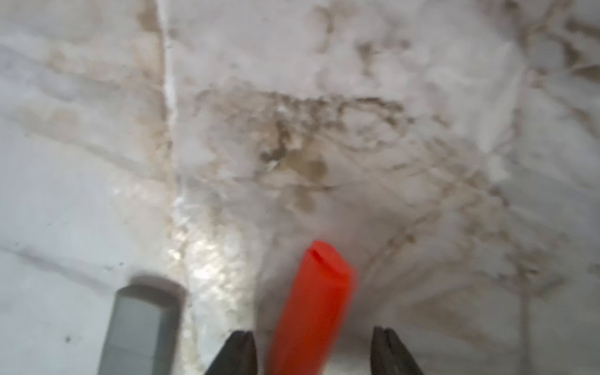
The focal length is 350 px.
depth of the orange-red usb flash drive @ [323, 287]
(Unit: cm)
9.5

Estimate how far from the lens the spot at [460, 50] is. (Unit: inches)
3.4

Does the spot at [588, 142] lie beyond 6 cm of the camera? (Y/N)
Y.

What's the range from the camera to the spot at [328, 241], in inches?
3.9

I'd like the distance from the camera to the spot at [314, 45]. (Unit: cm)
9.1

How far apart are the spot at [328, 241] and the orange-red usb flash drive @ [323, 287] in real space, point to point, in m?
0.012

